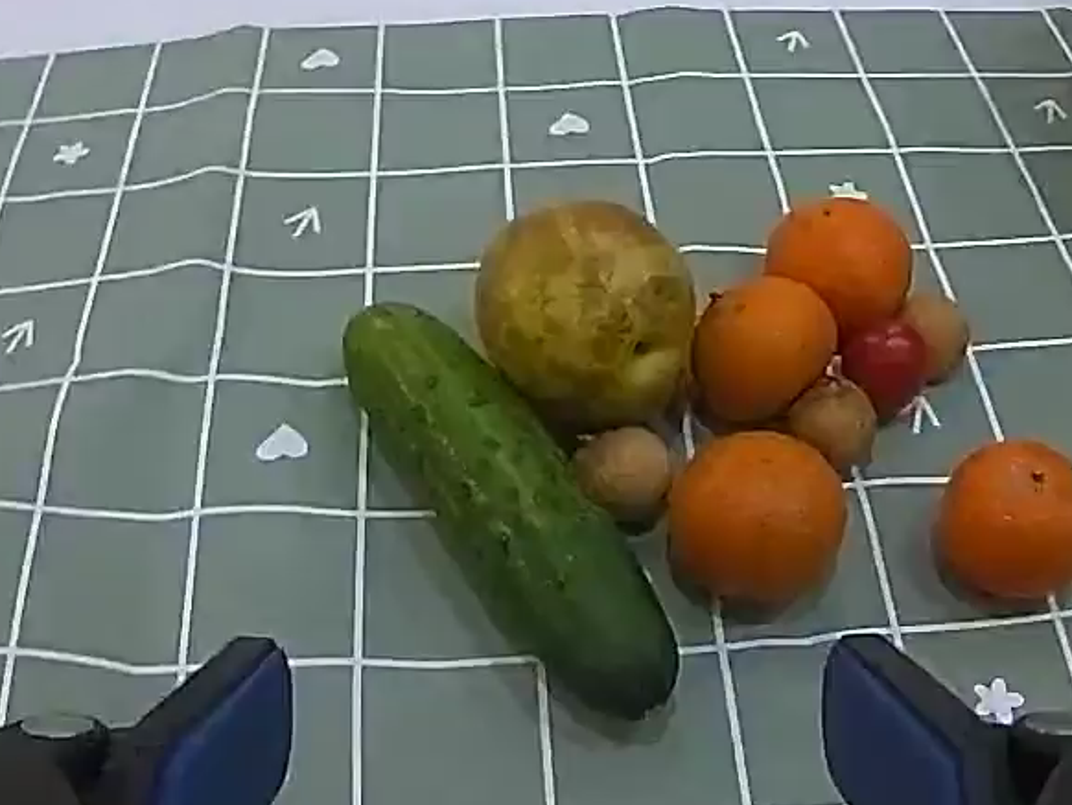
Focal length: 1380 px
**Estimate the camera-relative 3D coordinates of the cucumber. Units: millimeters. Axes: x right, y down, z forward.**
(-3, 54, 335)

